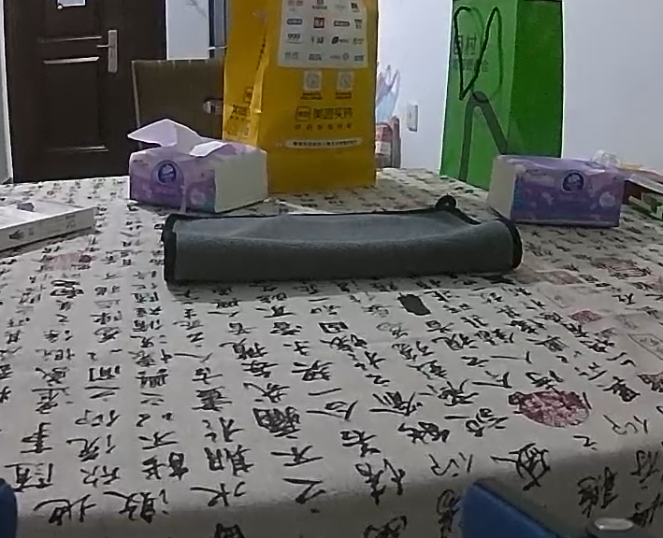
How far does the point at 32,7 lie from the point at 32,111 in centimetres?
78.2

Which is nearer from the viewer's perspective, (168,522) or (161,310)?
(168,522)

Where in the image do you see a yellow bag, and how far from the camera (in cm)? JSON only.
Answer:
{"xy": [310, 63], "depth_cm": 80.7}

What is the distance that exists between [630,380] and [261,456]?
22.3 cm

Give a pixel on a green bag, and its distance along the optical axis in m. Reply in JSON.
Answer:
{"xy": [503, 91], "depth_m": 0.891}

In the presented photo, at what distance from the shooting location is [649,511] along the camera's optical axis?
1.040ft

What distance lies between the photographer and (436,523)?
0.938 feet

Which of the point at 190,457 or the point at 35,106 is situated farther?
the point at 35,106

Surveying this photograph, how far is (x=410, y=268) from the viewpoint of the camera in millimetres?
552

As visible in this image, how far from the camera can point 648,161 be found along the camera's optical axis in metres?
1.176

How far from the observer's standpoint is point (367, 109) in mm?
876

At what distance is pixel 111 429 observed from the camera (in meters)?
0.315

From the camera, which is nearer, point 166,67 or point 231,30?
point 231,30

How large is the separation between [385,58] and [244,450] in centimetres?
238.5

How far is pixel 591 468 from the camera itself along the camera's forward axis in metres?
0.306

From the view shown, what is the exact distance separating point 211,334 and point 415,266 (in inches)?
7.59

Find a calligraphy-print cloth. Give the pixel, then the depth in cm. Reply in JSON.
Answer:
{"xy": [245, 399], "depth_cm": 35.2}

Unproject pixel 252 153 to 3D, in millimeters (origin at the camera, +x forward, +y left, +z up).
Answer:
(780, 88, 131)

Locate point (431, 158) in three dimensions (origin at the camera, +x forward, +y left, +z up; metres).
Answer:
(2.192, -0.321, 0.352)

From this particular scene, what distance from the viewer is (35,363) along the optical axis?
0.377 meters

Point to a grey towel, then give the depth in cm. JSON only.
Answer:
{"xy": [338, 247], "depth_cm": 53.8}
